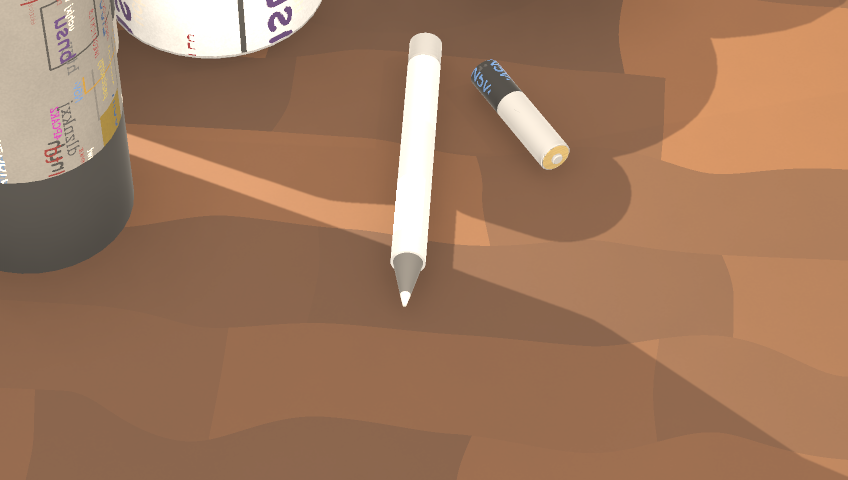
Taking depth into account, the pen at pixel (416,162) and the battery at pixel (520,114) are 3.9 cm apart.
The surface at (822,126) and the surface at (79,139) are 23.9 cm apart.
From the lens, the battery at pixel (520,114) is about 77.1 cm away.
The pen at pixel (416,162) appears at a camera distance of 75.7 cm.
